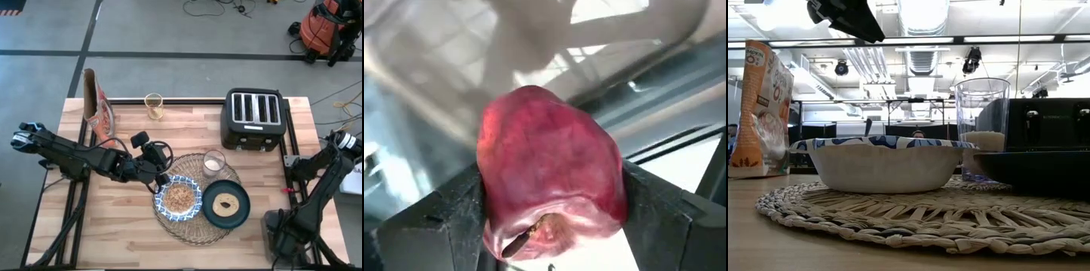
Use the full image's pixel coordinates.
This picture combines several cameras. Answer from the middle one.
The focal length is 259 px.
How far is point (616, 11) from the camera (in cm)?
14.1
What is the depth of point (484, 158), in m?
0.090
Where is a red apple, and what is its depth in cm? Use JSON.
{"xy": [549, 181], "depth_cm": 7.9}
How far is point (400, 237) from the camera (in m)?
0.043
